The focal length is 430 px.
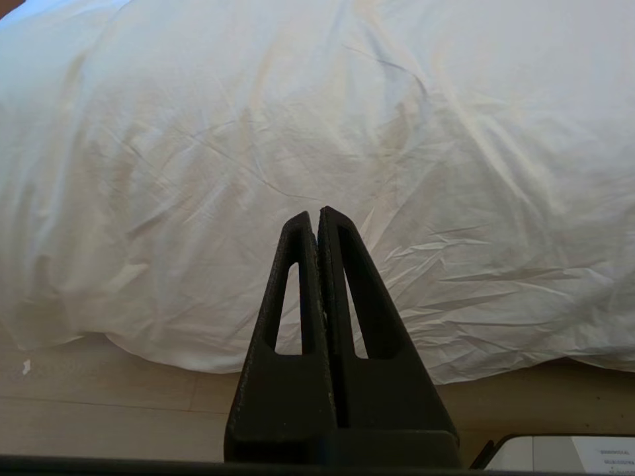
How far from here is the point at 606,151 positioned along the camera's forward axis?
0.41 meters

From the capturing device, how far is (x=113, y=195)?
45.4cm

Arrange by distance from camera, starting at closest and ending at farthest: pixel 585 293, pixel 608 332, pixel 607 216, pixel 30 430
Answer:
pixel 607 216
pixel 585 293
pixel 608 332
pixel 30 430

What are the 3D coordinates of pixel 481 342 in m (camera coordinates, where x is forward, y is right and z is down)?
(0.527, 0.193, 0.123)

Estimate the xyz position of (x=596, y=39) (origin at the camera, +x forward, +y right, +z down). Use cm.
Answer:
(44.5, 26.9, -19.3)

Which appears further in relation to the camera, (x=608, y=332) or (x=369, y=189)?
(x=608, y=332)

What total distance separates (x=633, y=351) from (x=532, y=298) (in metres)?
0.13

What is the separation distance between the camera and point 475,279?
0.48 m

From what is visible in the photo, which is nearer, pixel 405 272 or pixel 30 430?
pixel 405 272

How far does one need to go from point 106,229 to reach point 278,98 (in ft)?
0.80

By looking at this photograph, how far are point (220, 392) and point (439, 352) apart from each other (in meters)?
0.41

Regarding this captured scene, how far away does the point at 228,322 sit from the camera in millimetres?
505

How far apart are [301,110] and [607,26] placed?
0.31 metres

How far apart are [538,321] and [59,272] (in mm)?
549

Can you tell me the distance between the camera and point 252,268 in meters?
0.47

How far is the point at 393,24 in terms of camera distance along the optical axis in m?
0.46

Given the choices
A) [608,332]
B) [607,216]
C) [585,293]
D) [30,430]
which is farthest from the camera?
[30,430]

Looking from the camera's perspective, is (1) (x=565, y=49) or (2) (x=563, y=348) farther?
(2) (x=563, y=348)

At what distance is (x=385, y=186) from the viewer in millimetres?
438

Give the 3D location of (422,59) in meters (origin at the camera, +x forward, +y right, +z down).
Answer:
(0.434, 0.101, -0.175)

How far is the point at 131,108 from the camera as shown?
0.43 meters

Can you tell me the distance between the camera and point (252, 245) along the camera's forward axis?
46.1 centimetres

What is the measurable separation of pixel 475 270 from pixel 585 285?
0.334ft
